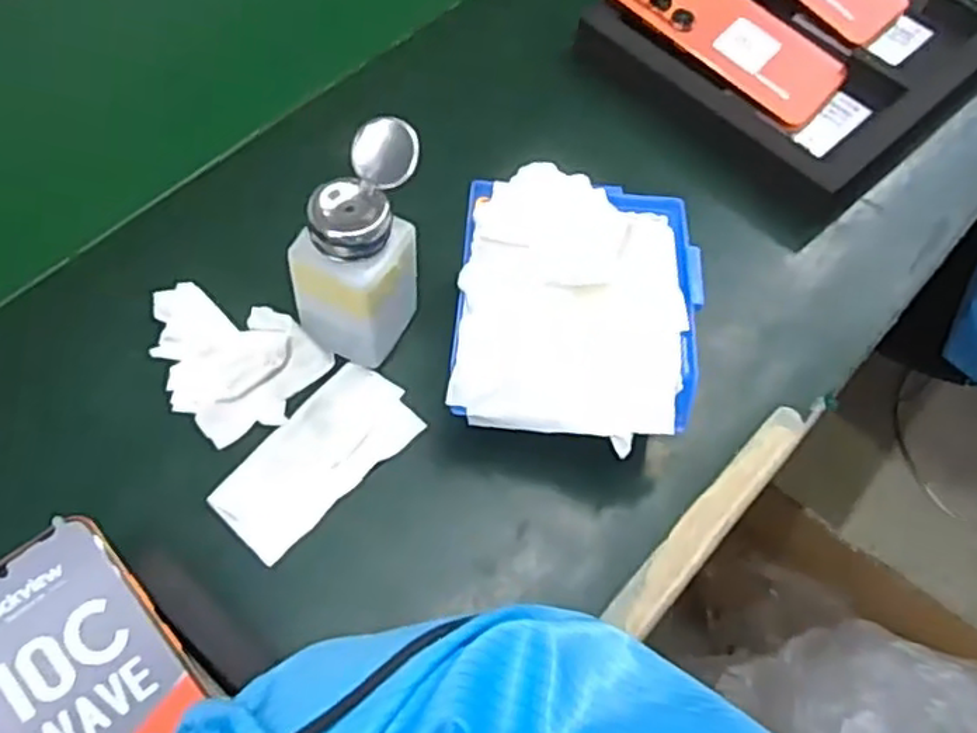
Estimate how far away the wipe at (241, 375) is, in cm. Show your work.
Edge pixels: (152, 299), (286, 416)
True size ~ 10.0 cm
Apparent size = sqrt((286 - 152)**2 + (416 - 299)**2) = 178 px
Focal length ~ 830 px
Distance = focal length * true size / apparent size = 830 * 10.0 / 178 = 46.6 cm
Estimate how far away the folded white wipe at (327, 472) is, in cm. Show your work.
Edge pixels: (234, 532), (396, 385)
True size ~ 11.8 cm
Apparent size = sqrt((396 - 234)**2 + (532 - 385)**2) = 219 px
Distance = focal length * true size / apparent size = 830 * 11.8 / 219 = 44.7 cm
